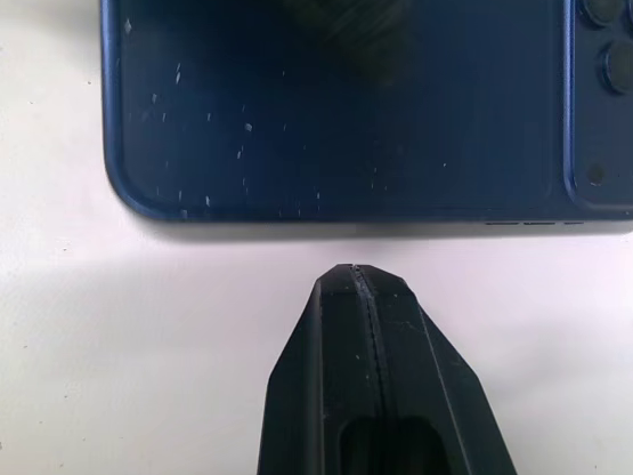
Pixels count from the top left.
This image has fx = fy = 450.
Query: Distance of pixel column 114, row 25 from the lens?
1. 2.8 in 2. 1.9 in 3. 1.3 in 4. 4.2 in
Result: 4.
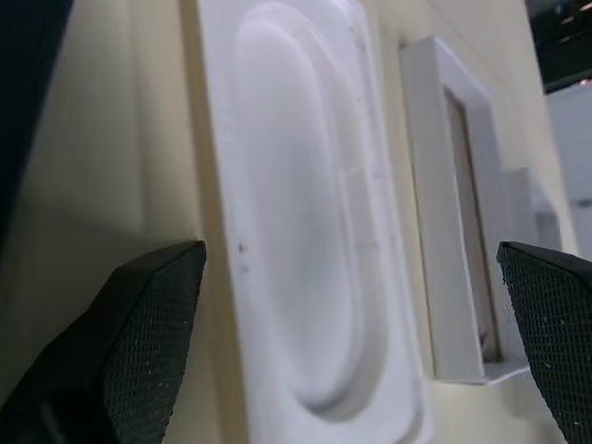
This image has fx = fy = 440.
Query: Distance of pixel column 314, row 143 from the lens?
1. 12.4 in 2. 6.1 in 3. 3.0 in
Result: 2.
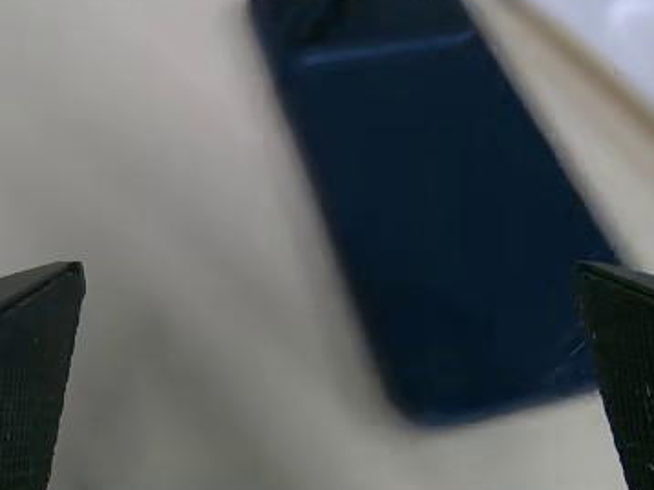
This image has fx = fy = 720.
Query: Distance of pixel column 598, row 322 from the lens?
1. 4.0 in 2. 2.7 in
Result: 1.
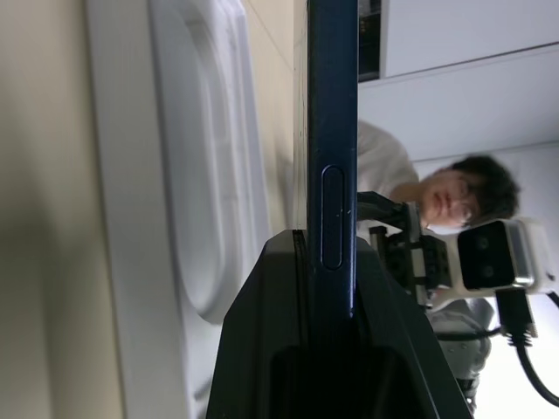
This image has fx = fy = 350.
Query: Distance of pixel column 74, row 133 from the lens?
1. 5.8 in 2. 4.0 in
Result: 2.
